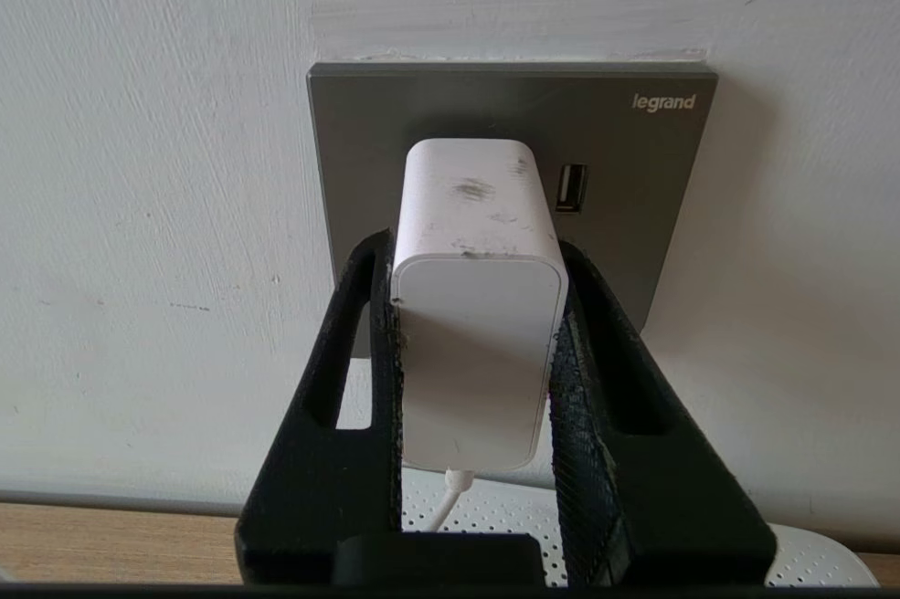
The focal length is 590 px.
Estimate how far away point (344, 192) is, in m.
0.138
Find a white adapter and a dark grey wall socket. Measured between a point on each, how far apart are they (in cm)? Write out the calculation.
White adapter: at (478, 268), depth ~ 9.8 cm
Dark grey wall socket: at (604, 118), depth ~ 12.3 cm
Offset in the image plane ~ 4.3 cm
Depth offset = 12.3 - 9.8 = 2.5 cm
Distance = sqrt(offset in the image plane**2 + depth offset**2) = sqrt(4.3**2 + 2.5**2) = 5.0 cm
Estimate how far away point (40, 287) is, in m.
0.178
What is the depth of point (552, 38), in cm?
12.1
